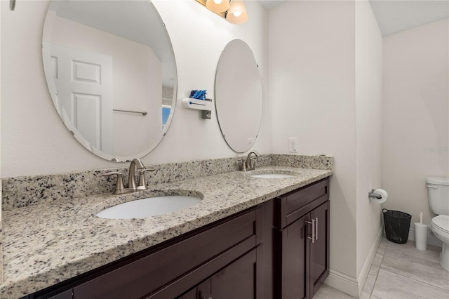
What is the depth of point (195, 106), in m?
1.384
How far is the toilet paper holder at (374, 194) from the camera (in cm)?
192.8
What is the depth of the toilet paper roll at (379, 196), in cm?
191.3
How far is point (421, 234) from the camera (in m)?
2.188
